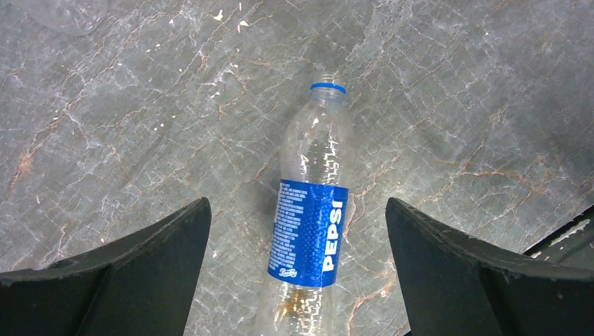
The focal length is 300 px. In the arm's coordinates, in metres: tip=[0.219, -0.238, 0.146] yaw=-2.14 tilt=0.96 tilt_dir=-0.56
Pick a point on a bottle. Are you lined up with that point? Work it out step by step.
Bottle: at (298, 304)
Going straight down, the gripper lands at: (299, 202)
Error right in the picture ≈ -0.001 m
Error up in the picture ≈ -0.078 m
Picture right, in the arm's axes = (cos(yaw), sin(yaw)) = (cos(-2.14), sin(-2.14)) = (-0.539, -0.842)
Picture up, in the arm's axes = (-sin(yaw), cos(yaw)) = (0.842, -0.539)
Move = error right × picture right + error up × picture up = -0.001 × (-0.539, -0.842) + (-0.078) × (0.842, -0.539) = (-0.065, 0.043) m
New position = tip + move = (0.219, -0.238) + (-0.065, 0.043) = (0.154, -0.195) m
Length of the move = √((-0.065)² + 0.043²) = 0.078 m
Lined up (within 0.02 m)? 0.078 ≥ 0.02, so no
